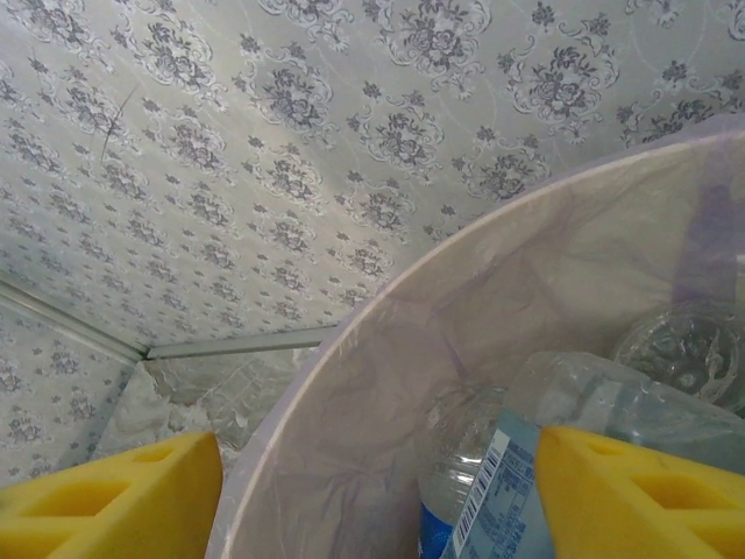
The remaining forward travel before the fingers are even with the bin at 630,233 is 0.086 metres.
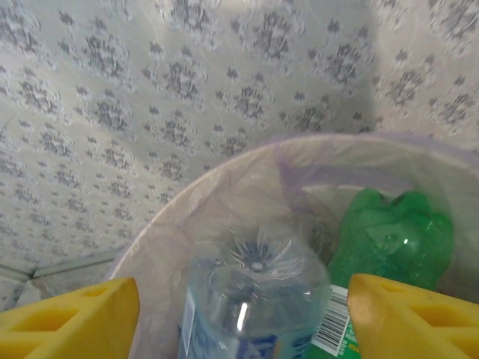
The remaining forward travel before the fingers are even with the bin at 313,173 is 0.132 metres.
